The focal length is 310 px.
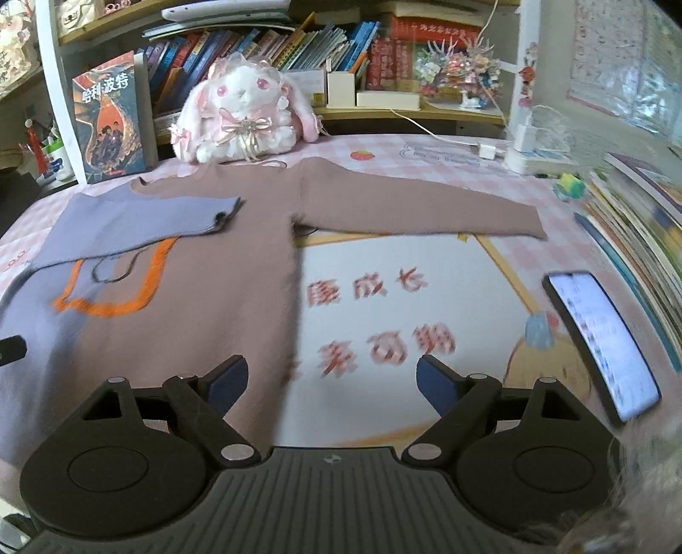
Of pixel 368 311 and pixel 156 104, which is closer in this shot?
pixel 368 311

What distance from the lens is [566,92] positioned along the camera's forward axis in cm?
68.4

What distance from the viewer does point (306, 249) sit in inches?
11.48

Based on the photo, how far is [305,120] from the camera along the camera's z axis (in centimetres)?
45.2

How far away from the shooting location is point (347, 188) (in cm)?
35.3

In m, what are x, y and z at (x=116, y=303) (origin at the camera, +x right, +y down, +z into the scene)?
(-0.190, 0.017, 0.239)

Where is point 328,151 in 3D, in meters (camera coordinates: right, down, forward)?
(-0.001, -0.208, 0.469)

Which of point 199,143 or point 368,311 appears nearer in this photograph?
point 368,311

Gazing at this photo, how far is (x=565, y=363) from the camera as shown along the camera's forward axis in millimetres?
189

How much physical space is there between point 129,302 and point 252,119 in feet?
1.05

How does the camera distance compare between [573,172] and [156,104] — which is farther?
[156,104]

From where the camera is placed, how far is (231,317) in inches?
8.96

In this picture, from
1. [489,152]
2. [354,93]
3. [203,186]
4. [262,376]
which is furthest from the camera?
[354,93]

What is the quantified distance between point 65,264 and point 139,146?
10.39 inches

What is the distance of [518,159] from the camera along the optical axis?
1.357ft

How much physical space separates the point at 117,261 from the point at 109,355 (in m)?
0.12

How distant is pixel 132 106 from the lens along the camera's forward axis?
401 mm

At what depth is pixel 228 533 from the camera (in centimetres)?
3.5

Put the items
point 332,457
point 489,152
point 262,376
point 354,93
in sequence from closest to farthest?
point 332,457 < point 262,376 < point 489,152 < point 354,93

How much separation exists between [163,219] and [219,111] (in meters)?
0.20

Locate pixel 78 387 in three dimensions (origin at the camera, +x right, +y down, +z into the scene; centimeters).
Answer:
(-19.1, 7.8, 17.8)

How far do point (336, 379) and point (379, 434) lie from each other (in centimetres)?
4.6

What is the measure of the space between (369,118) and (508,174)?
0.888 ft
